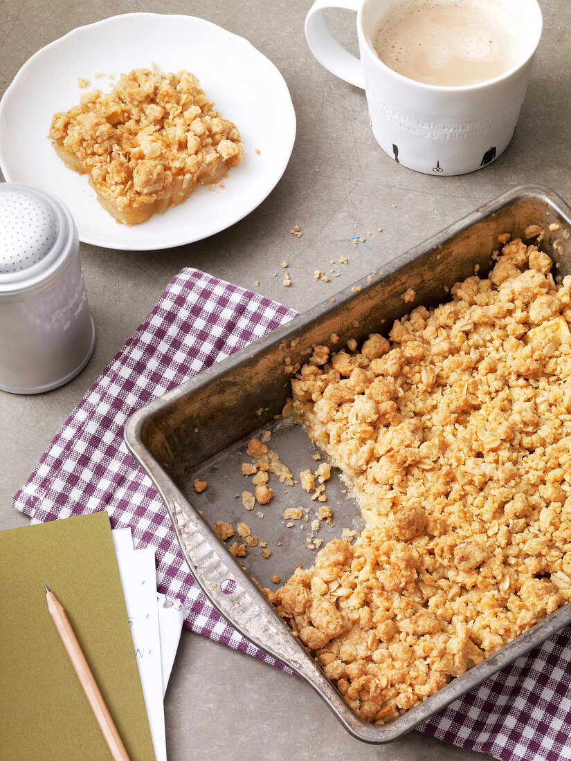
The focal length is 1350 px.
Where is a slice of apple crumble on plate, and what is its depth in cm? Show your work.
Location: (147, 143)
Opposite edges: (54, 146), (240, 138)
Size in pixels = sqrt((240 - 54)^2 + (146 - 138)^2) = 186 px
True size ≈ 11.4 cm
Distance from the camera = focal length * true size / size in pixels = 1350 * 11.4 / 186 = 82.7 cm
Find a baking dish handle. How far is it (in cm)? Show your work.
Location: (248, 604)
Opposite edges: (162, 492), (352, 730)
Size in pixels = sqrt((352 - 162)^2 + (730 - 492)^2) = 305 px
True size ≈ 15.6 cm
Distance from the camera = focal length * true size / size in pixels = 1350 * 15.6 / 305 = 69.0 cm
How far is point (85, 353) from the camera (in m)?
0.816
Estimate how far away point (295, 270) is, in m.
0.846
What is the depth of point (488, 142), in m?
0.835
